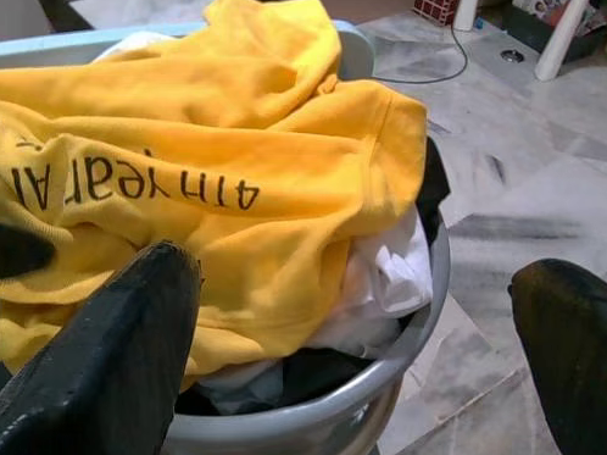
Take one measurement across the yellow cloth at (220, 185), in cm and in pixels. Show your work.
Physical size ≈ 24.1 cm
Opposite edges: (49, 239), (425, 121)
Size in the image = √((425 − 49)² + (239 − 121)²) = 394 px
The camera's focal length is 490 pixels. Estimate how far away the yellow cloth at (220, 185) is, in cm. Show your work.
Depth = focal length × physical size ÷ size in the image = 490 × 24.1 ÷ 394 = 30.0 cm
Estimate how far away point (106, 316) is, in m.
0.068
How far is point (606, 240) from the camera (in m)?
1.125
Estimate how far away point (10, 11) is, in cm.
100.1
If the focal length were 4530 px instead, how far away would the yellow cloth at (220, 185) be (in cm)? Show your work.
Depth = focal length × physical size ÷ size in the image = 4530 × 24.1 ÷ 394 = 277.1 cm
